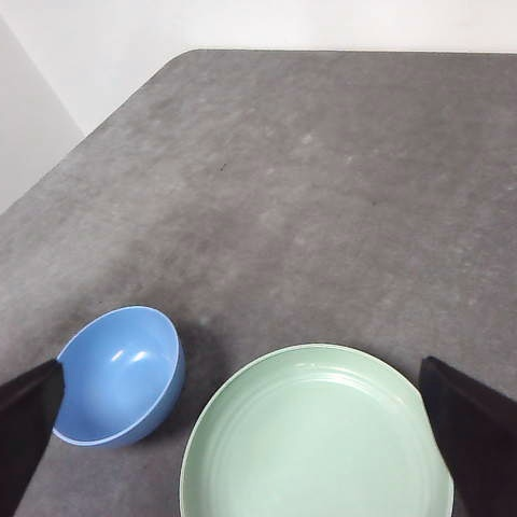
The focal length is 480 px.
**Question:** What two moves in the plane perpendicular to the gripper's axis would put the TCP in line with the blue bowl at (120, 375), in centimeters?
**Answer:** left by 12.2cm / down by 21.5cm

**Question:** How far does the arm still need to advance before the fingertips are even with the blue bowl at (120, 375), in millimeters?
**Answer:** 308mm

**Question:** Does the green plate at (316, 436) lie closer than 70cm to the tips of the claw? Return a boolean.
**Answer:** true

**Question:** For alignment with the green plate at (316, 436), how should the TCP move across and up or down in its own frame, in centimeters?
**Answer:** right by 5.9cm / down by 20.1cm

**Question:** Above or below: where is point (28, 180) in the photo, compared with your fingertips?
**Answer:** above

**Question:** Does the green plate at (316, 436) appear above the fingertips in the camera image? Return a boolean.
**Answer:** false

